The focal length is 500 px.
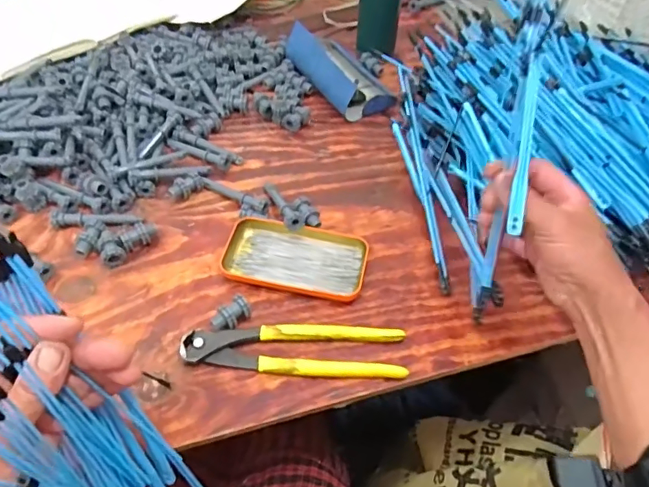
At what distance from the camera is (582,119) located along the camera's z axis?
1.836 feet

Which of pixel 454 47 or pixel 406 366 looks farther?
pixel 454 47

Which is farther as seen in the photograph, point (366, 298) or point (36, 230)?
point (36, 230)

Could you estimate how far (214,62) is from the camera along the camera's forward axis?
732 millimetres

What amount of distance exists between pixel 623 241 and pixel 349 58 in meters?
0.466

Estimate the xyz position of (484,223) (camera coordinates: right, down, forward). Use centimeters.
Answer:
(13.9, -1.8, 43.9)

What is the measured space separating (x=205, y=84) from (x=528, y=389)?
97.0cm

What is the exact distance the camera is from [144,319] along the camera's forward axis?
49.4 cm

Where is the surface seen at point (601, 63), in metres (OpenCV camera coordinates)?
(0.363, -0.235, 0.660)

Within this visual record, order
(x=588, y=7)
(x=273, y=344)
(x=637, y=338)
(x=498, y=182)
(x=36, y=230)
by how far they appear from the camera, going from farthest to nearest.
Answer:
(x=588, y=7) → (x=36, y=230) → (x=273, y=344) → (x=498, y=182) → (x=637, y=338)

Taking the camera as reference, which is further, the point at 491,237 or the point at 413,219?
the point at 413,219

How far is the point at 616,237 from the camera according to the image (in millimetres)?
498

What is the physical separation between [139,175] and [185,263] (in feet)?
0.441

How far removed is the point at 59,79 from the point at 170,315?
1.284ft

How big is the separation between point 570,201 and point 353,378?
24.0cm

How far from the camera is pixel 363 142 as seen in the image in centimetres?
67.4

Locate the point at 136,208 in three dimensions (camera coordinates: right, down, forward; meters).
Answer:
(-0.217, -0.041, 0.583)

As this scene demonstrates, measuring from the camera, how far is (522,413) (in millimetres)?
1158

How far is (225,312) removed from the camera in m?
0.477

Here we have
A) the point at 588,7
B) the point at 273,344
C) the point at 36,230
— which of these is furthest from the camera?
the point at 588,7

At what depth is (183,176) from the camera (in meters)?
0.591

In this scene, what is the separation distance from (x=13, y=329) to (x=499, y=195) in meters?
0.365

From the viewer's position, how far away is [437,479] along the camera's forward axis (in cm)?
74.4
